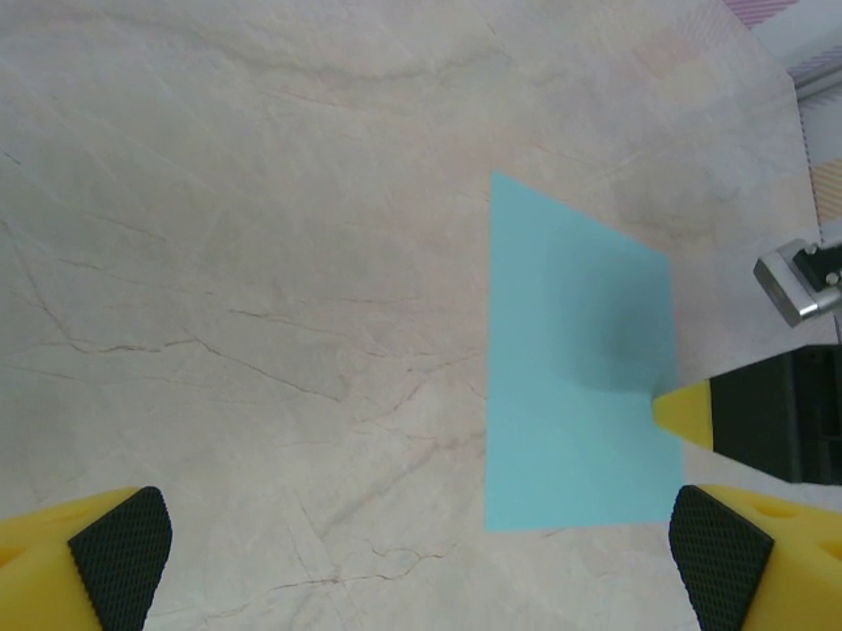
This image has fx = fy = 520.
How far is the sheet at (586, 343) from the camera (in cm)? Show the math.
Physical size ≈ 18.9 cm
Edge pixels: (582, 524), (589, 218)
Size in pixels = √((589 - 582)² + (524 - 218)²) = 306 px
Depth = focal length × physical size / size in pixels = 520 × 18.9 / 306 = 32.1 cm
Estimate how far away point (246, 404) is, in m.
0.185
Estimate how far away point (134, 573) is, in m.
0.083
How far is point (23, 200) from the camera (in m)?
0.155
